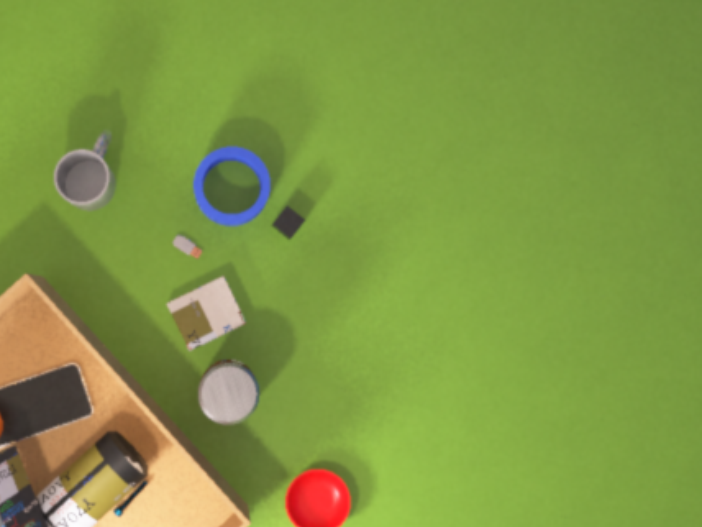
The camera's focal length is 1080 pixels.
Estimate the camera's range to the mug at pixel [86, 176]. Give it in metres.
1.38m
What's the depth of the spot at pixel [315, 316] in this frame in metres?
1.41m
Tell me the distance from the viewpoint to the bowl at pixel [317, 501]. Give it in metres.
1.40m
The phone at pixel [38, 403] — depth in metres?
1.35m
